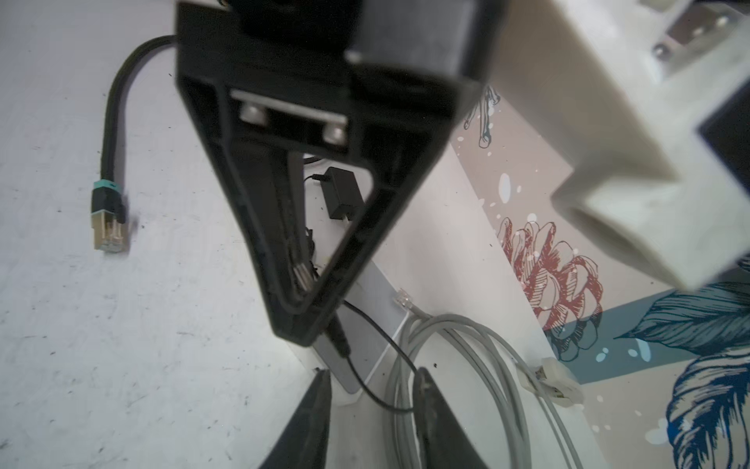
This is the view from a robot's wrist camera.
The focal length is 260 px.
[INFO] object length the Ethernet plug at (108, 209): 4 centimetres.
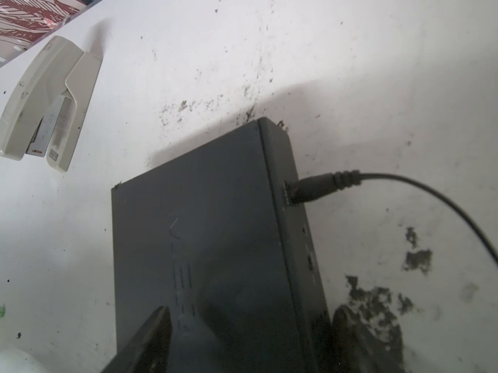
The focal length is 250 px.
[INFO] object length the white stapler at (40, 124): 9 centimetres.
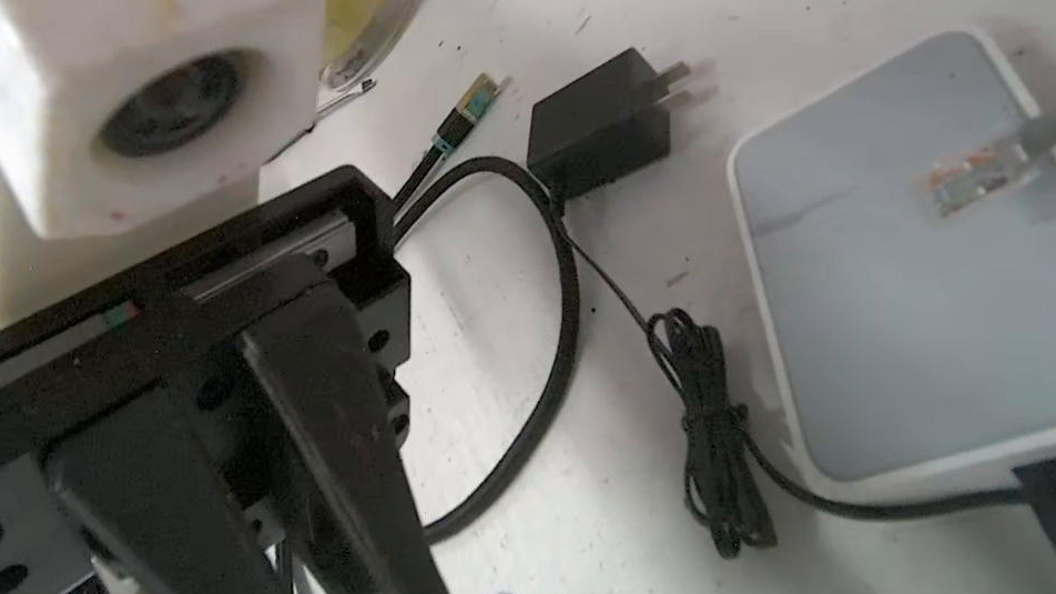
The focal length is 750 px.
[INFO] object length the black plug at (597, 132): 6 centimetres.
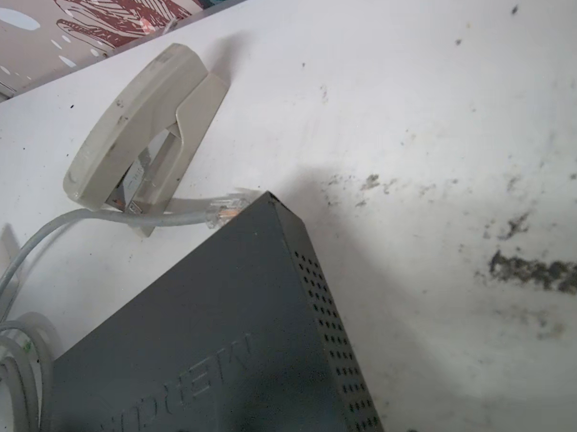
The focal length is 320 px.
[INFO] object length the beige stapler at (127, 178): 9 centimetres.
